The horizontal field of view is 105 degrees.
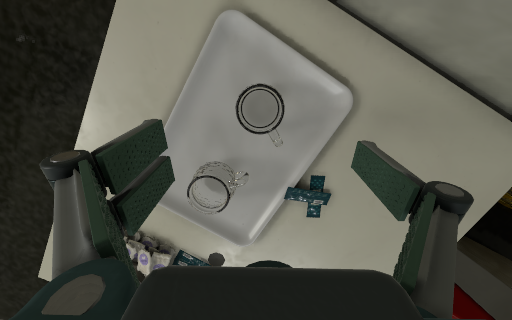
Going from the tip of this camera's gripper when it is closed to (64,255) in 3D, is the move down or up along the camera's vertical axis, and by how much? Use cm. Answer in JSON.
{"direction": "down", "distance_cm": 3.4}

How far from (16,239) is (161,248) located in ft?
6.148

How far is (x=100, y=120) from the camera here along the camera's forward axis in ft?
1.214

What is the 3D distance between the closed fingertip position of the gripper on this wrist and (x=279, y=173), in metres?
0.221

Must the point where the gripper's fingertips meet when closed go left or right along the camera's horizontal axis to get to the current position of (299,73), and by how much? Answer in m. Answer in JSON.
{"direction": "right", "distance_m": 0.070}

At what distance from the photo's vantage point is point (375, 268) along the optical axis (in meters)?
0.452

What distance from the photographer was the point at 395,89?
34.6 centimetres

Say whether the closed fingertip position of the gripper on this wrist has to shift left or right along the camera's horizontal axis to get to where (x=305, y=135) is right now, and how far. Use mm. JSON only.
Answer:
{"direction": "right", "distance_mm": 88}

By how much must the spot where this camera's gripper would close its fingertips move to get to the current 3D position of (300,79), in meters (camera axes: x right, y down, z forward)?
(0.073, -0.134, 0.166)

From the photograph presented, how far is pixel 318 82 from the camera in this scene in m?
0.338

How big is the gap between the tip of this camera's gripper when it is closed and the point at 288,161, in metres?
0.215

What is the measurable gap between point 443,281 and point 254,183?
0.335 m

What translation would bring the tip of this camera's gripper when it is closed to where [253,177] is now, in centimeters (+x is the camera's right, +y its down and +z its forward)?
(-0.9, 4.1, 21.8)

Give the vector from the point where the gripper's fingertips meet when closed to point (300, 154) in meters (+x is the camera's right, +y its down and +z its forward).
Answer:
(0.081, -0.004, 0.201)

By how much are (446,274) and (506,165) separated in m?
0.519

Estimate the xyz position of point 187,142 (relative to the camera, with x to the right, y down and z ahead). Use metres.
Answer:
(-0.131, -0.033, 0.376)

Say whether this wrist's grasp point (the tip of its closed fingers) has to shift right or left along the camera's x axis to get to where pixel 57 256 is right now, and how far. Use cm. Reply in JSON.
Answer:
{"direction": "left", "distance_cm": 6.3}

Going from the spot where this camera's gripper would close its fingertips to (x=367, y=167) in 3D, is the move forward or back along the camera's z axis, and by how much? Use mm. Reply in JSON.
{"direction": "back", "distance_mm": 22}

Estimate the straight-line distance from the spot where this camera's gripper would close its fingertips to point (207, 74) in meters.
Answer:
0.234

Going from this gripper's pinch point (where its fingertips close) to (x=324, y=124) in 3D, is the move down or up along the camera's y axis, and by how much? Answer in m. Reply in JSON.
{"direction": "up", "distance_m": 0.059}
